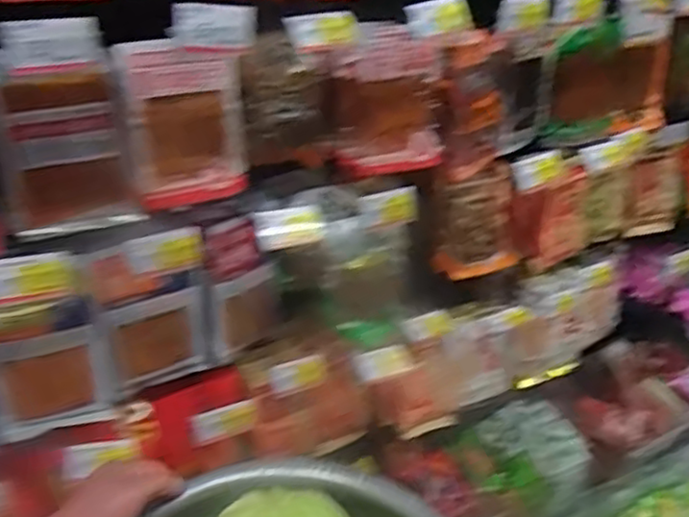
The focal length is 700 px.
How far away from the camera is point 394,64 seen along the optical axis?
3.998 ft

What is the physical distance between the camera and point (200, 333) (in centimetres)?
126.6

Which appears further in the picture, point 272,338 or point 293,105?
point 272,338

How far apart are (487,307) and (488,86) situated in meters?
0.532

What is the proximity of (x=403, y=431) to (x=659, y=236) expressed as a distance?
36.79 inches

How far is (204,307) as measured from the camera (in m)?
1.252

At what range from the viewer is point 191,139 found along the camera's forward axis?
111.1 cm

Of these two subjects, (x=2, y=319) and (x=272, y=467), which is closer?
(x=272, y=467)

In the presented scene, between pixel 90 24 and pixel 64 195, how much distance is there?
0.279 m

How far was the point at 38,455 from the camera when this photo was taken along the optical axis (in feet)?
3.742

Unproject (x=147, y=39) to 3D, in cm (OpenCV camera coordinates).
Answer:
(-29.7, -33.0, 105.1)

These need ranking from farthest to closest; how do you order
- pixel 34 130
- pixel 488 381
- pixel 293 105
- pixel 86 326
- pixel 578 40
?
pixel 488 381 → pixel 578 40 → pixel 293 105 → pixel 86 326 → pixel 34 130

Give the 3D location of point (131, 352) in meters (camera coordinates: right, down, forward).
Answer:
(-0.372, 0.163, 1.212)

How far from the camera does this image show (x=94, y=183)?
3.345 feet

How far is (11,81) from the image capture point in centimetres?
91.2

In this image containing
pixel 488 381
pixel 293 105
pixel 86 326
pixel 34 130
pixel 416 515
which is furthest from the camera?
pixel 488 381

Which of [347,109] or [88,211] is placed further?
[347,109]

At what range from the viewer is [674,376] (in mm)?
2114

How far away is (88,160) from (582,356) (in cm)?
152.0

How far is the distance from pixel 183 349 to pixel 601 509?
1.222 metres

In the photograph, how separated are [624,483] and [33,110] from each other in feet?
5.597

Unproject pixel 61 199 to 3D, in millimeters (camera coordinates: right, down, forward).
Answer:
(-411, -86, 1004)

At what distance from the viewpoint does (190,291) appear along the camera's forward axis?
4.017ft
